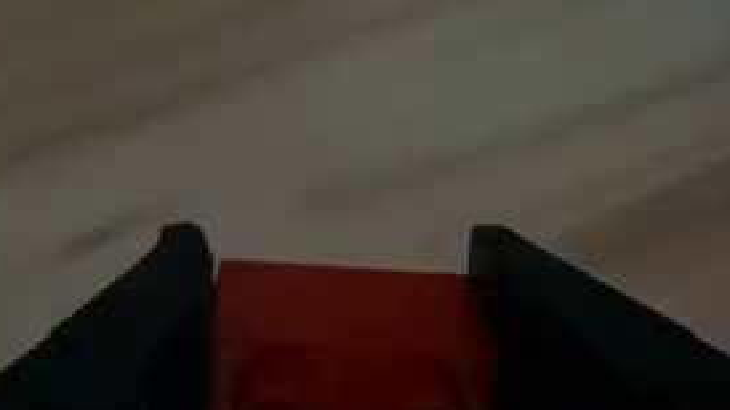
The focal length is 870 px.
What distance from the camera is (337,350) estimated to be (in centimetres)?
8.8

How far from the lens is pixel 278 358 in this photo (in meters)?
0.09

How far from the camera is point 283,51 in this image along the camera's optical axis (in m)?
0.21

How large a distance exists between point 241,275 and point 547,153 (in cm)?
15.2

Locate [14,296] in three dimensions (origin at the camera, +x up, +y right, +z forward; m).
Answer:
(-0.022, -0.084, 0.201)

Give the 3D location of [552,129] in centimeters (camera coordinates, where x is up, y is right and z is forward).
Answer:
(2.0, 4.9, 23.3)

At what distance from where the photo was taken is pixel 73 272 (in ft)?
0.67

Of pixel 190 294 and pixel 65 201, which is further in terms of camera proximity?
pixel 65 201

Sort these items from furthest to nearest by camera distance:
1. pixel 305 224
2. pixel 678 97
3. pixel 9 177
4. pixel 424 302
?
pixel 678 97 > pixel 305 224 > pixel 9 177 > pixel 424 302

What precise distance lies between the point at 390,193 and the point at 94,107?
77mm

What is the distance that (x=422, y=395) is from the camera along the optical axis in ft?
0.29

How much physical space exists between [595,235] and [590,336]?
0.17 metres

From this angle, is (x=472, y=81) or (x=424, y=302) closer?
(x=424, y=302)

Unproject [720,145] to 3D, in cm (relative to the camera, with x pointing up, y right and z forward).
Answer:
(1.7, 9.7, 24.8)

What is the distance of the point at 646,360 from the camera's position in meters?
0.07

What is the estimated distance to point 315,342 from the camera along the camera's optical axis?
0.289 feet

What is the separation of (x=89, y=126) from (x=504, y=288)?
0.14 meters

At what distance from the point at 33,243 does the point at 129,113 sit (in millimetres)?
39

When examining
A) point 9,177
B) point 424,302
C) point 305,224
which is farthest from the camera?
point 305,224

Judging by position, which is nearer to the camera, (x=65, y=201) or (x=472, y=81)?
(x=65, y=201)

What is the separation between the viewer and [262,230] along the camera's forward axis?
0.22 meters

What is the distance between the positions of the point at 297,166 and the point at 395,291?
12.0cm

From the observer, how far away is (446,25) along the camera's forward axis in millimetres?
220
